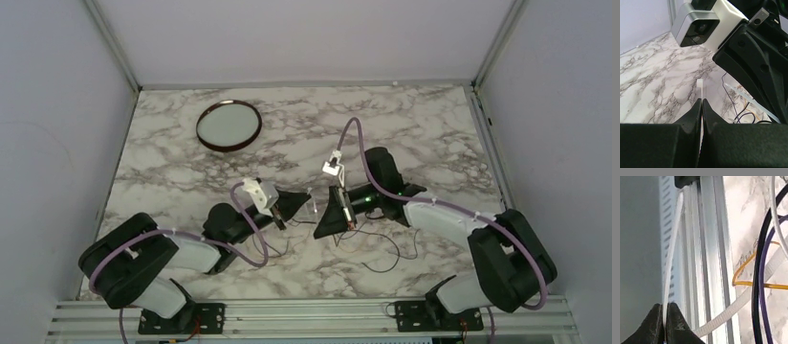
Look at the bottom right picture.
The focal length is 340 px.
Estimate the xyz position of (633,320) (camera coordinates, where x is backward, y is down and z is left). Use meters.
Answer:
(-0.478, 0.087, 0.101)

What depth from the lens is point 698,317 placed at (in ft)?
1.204

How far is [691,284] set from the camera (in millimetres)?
382

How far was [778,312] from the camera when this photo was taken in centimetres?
28.3

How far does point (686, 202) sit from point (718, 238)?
8.3 cm

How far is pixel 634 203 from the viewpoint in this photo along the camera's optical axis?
1.804 ft

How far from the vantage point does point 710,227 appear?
0.379 m

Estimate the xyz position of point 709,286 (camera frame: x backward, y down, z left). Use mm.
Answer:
(-362, 29, -5)

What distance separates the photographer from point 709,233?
37.9 cm

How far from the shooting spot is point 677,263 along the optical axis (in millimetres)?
415

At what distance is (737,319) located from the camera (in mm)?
318

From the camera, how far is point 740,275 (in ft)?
1.074

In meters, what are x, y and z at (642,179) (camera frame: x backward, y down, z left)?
(-0.543, -0.129, 0.099)
